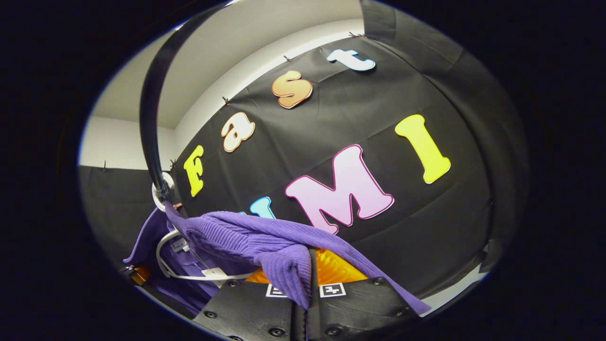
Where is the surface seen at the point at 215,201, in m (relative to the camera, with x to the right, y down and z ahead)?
(-0.470, 0.159, 0.699)

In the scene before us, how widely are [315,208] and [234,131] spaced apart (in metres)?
0.604

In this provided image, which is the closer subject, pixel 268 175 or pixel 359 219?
pixel 359 219

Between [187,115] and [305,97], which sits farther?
[187,115]

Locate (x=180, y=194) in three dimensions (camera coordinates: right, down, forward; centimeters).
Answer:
(-91.9, 17.1, 84.5)

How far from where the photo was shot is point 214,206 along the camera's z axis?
69.8cm

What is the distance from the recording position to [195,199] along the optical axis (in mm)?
767

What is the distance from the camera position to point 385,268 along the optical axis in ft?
1.372

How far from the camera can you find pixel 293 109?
62.8 centimetres

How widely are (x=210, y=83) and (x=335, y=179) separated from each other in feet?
7.298

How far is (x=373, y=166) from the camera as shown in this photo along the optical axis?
0.493 metres

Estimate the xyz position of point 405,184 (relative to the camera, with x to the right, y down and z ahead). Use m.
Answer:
(0.354, 0.041, 0.447)

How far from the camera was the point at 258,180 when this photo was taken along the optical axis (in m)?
0.626

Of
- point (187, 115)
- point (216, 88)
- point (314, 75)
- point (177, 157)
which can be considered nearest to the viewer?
point (314, 75)

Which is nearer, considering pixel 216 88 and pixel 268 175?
pixel 268 175

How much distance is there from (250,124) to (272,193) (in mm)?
409

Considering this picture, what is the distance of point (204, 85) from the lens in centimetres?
138.9

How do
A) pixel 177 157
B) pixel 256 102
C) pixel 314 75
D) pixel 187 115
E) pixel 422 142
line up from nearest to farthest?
pixel 422 142, pixel 314 75, pixel 256 102, pixel 177 157, pixel 187 115

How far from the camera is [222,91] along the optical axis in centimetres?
133.2

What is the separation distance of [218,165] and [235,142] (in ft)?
0.554

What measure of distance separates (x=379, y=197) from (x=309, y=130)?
1.288 feet

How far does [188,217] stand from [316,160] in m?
0.975

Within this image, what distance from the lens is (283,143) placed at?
2.015 ft
